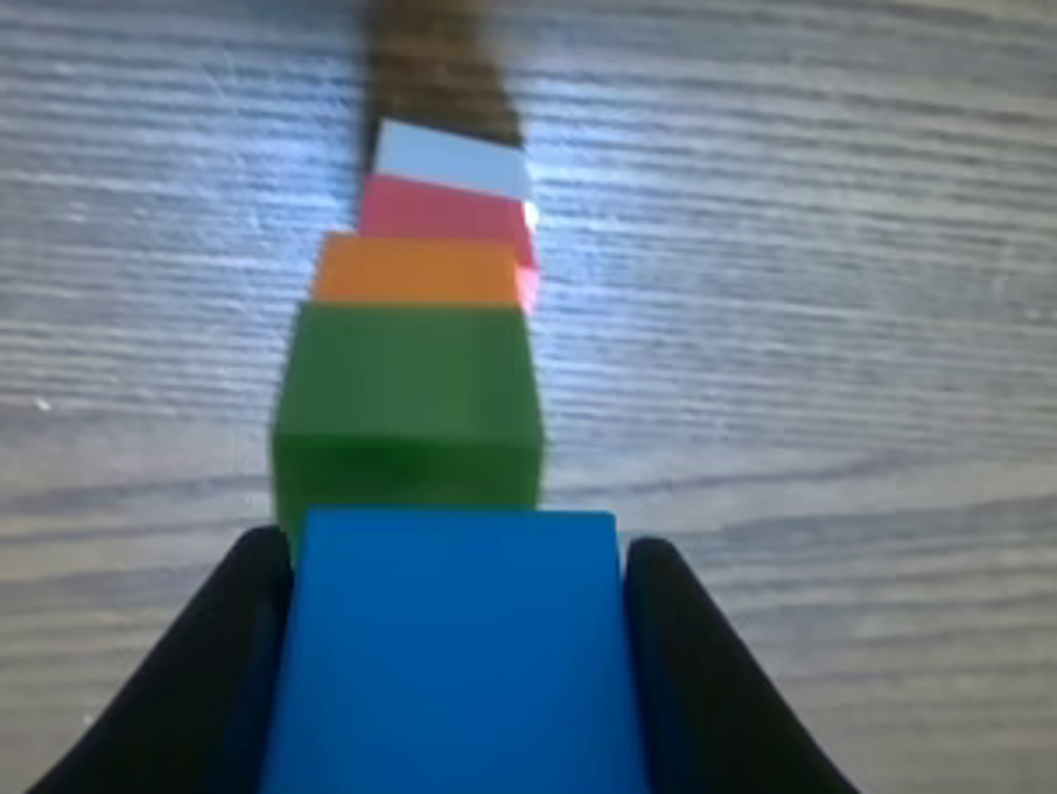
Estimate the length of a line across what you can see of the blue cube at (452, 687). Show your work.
Actual span ≈ 2.4 cm
Edges: (281, 687), (631, 687)
Apparent span = 631 − 281 = 350 px
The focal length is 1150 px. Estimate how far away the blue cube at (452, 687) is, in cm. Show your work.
Distance = focal length × actual span ÷ apparent span = 1150 × 2.4 ÷ 350 = 7.9 cm
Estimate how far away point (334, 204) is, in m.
0.208
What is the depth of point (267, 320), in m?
0.218
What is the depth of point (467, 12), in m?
0.195
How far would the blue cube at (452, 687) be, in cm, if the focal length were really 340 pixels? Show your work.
Distance = focal length × actual span ÷ apparent span = 340 × 2.4 ÷ 350 = 2.3 cm
